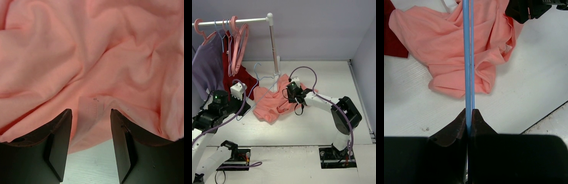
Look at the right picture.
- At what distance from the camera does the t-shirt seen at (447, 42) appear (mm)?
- Roughly 361 mm.
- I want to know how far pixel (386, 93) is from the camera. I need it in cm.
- It's roughly 35.3 cm from the lens.
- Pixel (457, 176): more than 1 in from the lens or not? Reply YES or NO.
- YES.
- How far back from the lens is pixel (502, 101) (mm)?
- That's 405 mm.
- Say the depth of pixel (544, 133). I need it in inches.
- 16.4 in, roughly.
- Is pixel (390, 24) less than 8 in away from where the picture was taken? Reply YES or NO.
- NO.
